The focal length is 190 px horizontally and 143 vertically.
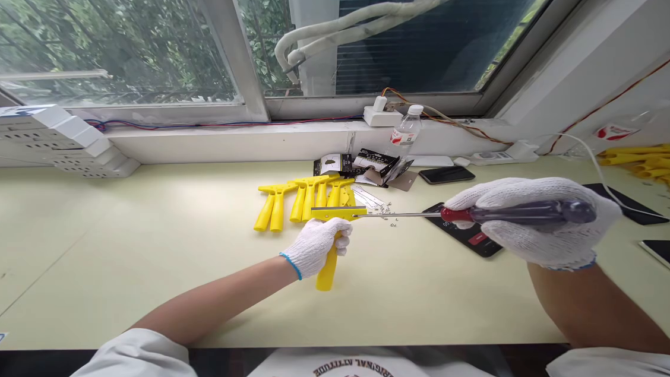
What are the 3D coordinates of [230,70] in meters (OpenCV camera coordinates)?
(-0.267, -0.396, 0.479)

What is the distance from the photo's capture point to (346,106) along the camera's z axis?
1.988 feet

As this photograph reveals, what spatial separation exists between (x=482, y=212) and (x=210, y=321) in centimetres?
38.4

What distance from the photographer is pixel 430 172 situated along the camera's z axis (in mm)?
748

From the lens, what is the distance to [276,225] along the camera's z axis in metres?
0.430

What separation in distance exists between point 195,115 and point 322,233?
2.024 feet

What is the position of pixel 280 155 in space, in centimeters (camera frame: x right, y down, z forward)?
(-17.6, -14.0, 60.0)

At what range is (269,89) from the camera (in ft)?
3.439

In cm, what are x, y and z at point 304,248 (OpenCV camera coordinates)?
(-4.5, 11.4, 26.3)

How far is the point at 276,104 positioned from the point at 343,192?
409mm

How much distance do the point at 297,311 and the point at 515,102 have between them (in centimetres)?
86.4

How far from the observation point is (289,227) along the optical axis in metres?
0.443

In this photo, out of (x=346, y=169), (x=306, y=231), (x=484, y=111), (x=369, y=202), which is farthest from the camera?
(x=484, y=111)

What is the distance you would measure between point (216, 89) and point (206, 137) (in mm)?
171

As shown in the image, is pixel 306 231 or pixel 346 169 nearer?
pixel 306 231

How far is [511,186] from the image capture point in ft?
0.512

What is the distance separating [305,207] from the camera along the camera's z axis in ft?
1.516

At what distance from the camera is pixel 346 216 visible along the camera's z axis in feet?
1.080

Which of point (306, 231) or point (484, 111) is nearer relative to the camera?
point (306, 231)

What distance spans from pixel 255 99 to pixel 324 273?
23.57 inches

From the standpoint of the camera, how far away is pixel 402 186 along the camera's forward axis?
0.569m

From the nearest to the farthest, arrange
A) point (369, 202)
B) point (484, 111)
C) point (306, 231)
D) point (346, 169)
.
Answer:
point (306, 231)
point (369, 202)
point (346, 169)
point (484, 111)

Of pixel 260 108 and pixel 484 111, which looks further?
pixel 484 111
